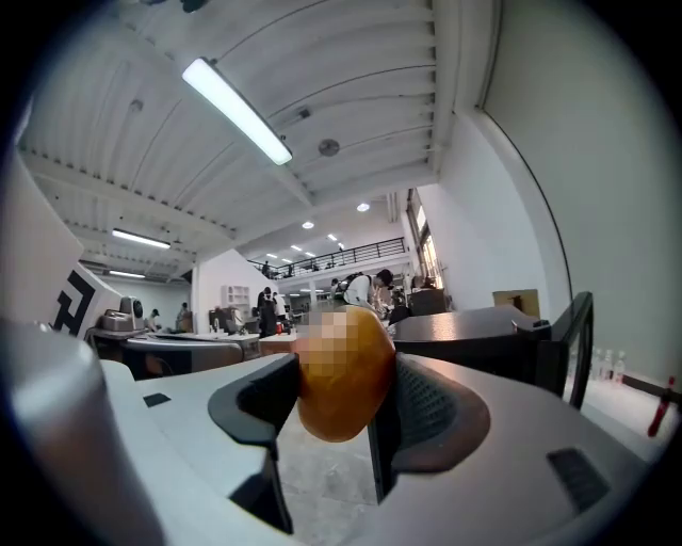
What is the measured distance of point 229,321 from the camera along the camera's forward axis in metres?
3.37

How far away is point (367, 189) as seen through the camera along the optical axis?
7.794 feet

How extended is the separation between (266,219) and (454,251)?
3.34 metres

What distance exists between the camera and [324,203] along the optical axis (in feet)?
8.30

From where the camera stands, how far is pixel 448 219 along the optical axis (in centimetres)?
228.1

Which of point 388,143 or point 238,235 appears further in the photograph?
point 238,235

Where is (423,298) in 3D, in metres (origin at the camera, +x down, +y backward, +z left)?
(0.383, -2.346, -1.241)

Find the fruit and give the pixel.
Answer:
(343,373)

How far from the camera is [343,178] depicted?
2.36 m

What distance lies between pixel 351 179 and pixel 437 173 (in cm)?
139.5

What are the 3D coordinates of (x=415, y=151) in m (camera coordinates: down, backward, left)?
(-1.802, -1.961, -1.063)

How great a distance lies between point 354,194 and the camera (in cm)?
242.0

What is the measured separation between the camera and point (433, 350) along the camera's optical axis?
28.1 cm

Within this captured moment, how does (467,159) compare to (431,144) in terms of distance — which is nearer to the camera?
(467,159)

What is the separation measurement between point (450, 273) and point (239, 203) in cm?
385.9

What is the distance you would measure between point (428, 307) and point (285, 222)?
280.9 centimetres

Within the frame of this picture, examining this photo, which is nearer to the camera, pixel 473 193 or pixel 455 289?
pixel 473 193

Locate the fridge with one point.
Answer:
(469, 325)

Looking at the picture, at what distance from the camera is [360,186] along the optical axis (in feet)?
7.87
